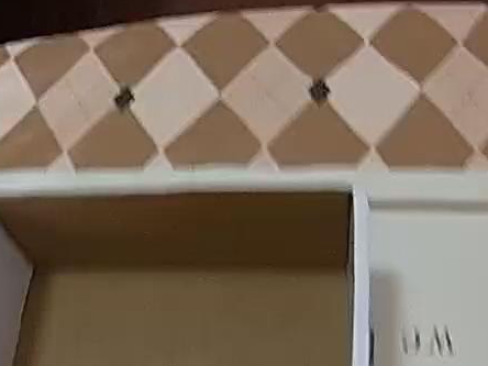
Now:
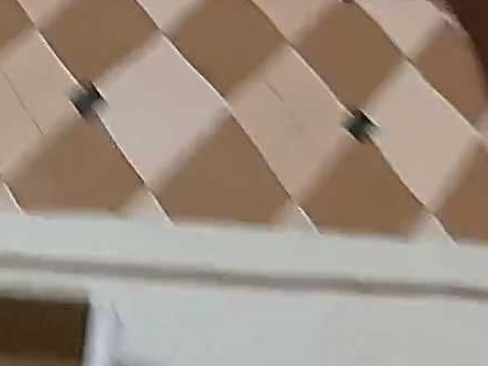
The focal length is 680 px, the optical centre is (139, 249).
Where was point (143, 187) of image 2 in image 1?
[366, 147]
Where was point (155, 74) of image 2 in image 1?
[364, 70]
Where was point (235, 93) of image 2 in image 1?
[425, 80]
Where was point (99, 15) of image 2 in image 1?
[317, 32]
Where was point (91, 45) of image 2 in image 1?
[314, 52]
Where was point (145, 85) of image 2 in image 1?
[358, 78]
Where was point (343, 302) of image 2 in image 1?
out of view
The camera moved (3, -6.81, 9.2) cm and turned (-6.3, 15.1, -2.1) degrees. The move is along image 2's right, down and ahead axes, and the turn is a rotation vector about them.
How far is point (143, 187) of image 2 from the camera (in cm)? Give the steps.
Same point in image 1: (366, 147)
Lens distortion: too large to triangulate
Depth ≈ 27.6 cm
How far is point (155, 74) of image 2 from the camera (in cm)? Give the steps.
Same point in image 1: (364, 70)
Lens distortion: too large to triangulate
Depth ≈ 29.7 cm
